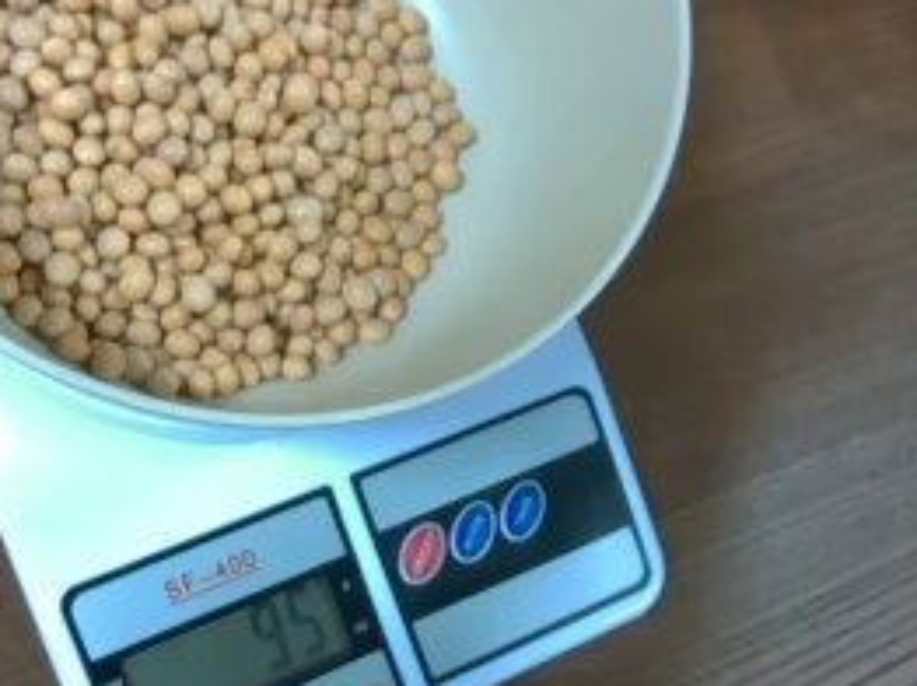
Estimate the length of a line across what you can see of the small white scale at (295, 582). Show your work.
Real size ≈ 14.9 cm
Edge pixels: (20, 575), (585, 349)
Apparent size = √((585 - 20)² + (575 - 349)²) = 609 px
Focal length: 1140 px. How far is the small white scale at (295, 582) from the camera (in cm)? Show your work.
Distance = focal length × real size / apparent size = 1140 × 14.9 / 609 = 27.9 cm
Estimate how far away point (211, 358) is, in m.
0.235
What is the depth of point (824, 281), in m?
0.340
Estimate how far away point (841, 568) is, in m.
0.329
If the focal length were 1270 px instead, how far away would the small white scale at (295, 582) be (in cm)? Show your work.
Distance = focal length × real size / apparent size = 1270 × 14.9 / 609 = 31.1 cm
